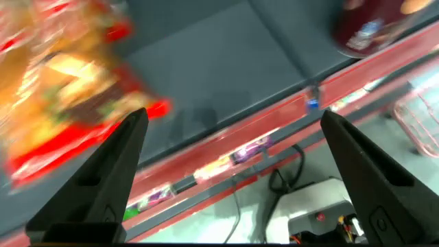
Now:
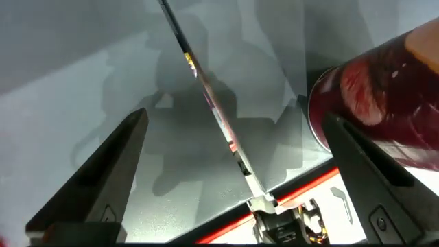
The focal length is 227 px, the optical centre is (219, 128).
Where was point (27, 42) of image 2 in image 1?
[177, 14]
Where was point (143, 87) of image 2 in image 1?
[237, 30]
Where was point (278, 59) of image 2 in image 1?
[313, 11]
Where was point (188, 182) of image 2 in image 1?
[266, 75]
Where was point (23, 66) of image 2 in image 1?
[175, 25]
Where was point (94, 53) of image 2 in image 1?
[211, 16]
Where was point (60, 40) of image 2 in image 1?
[194, 12]
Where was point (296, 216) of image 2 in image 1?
[347, 241]
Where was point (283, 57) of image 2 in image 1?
[317, 10]
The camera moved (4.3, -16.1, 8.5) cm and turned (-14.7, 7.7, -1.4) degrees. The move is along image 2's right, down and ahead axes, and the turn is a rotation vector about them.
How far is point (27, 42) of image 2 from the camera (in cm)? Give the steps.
Same point in image 1: (177, 14)
Lens distortion: small
Without the rotation = (177, 14) rotated by (14.7, -7.7, 1.4) degrees = (137, -81)
Disparity in y = -81 - 42 = -123 px
Pixels from centre = -81 - 128 = -209 px
Depth = (focal length * move down - pixels from centre * move ahead) / disparity = (227 * (-16.1) - (-209) * 8.5) / (-123) = (-3654.7 - (-1776.5)) / (-123) = -1878.2 / (-123) = 15.3 cm
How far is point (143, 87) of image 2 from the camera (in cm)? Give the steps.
Same point in image 1: (237, 30)
Lens distortion: small
Without the rotation = (237, 30) rotated by (14.7, -7.7, 1.4) degrees = (210, -49)
Disparity in y = -49 - 87 = -136 px
Pixels from centre = -49 - 128 = -177 px
Depth = (focal length * move down - pixels from centre * move ahead) / disparity = (227 * (-16.1) - (-177) * 8.5) / (-136) = (-3654.7 - (-1504.5)) / (-136) = -2150.2 / (-136) = 15.8 cm
